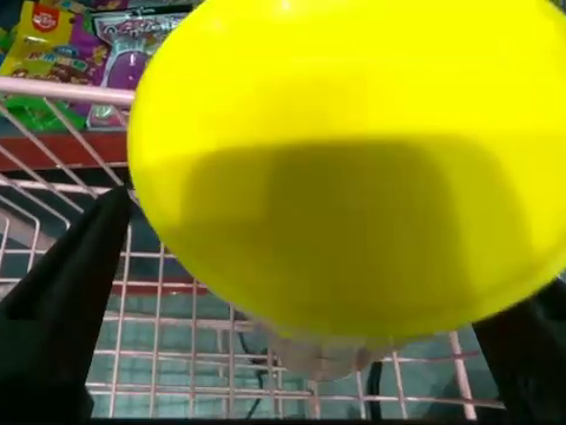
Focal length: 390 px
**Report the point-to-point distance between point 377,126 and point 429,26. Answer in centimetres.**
2.0 cm

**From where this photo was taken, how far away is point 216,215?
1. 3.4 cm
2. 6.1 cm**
2

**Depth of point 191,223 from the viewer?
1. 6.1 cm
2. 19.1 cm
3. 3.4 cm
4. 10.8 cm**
1

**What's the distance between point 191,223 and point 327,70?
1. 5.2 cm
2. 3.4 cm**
2

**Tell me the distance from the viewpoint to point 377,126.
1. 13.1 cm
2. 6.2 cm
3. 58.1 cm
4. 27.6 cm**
2

